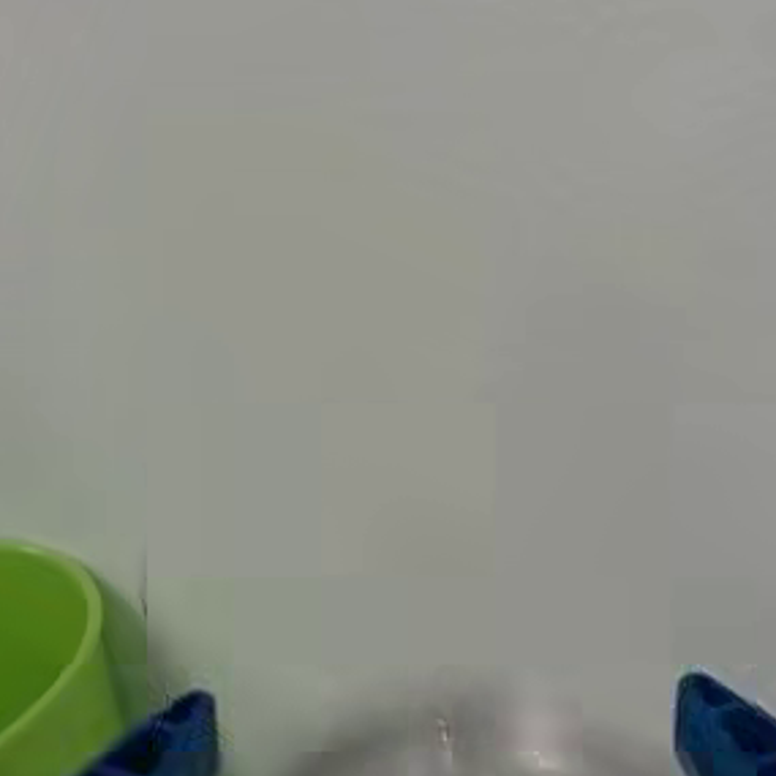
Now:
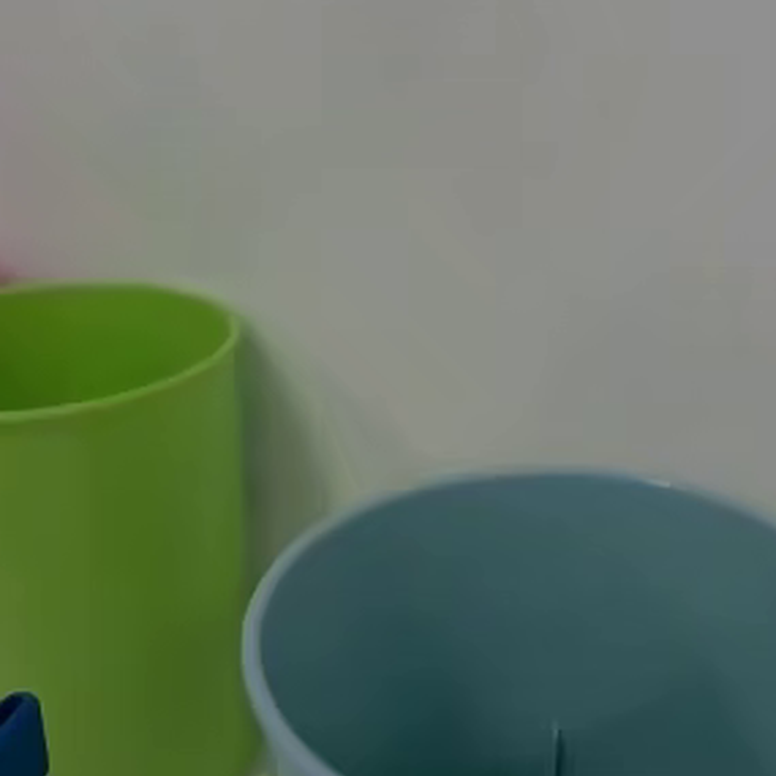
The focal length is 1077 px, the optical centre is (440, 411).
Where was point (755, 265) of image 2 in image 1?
[774, 560]
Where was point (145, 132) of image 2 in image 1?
out of view
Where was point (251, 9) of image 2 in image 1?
[60, 207]
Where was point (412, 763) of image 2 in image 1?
out of view
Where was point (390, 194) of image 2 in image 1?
[265, 442]
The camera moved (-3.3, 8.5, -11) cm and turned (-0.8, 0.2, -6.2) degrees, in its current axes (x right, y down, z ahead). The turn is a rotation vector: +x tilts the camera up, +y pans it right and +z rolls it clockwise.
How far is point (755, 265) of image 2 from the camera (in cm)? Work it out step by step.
Same point in image 1: (774, 560)
Lens distortion: small
Corrected for the turn = (774, 560) rotated by (0.8, -0.2, 6.2) degrees = (752, 579)
Disparity in y = 579 - 265 = 314 px
Pixels from centre = 579 - 411 = 168 px
Depth = (focal length · move down - pixels from centre · move ahead) / disparity = (1077 · 8.5 - 168 · (-11)) / 314 = (9154.5 - (-1848)) / 314 = 11002.5 / 314 = 35.0 cm
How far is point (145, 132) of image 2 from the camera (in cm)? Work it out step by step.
Same point in image 1: out of view, so can't triangulate
Depth ≈ 49.3 cm
